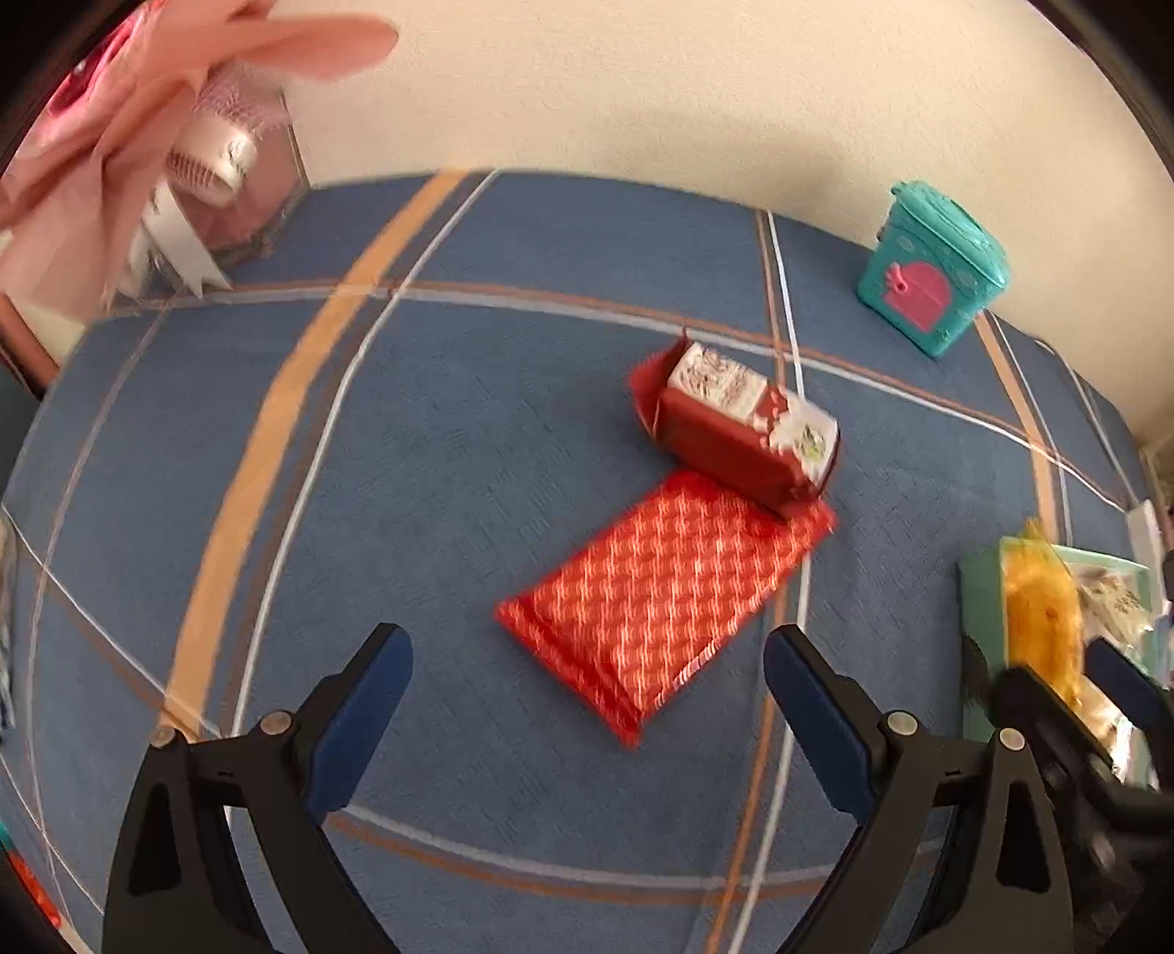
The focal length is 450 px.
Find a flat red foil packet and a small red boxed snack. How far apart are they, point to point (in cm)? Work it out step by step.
Flat red foil packet: at (665, 599), depth ~ 14.1 cm
Small red boxed snack: at (742, 430), depth ~ 14.1 cm
Offset across the image ~ 6.1 cm
Depth offset = 14.1 - 14.1 = 0.0 cm
Straight-line distance = sqrt(offset across the image**2 + depth offset**2) = sqrt(6.1**2 + 0.0**2) = 6.1 cm
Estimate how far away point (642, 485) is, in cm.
16.7
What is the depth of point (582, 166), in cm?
25.8
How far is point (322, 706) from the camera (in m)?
0.070
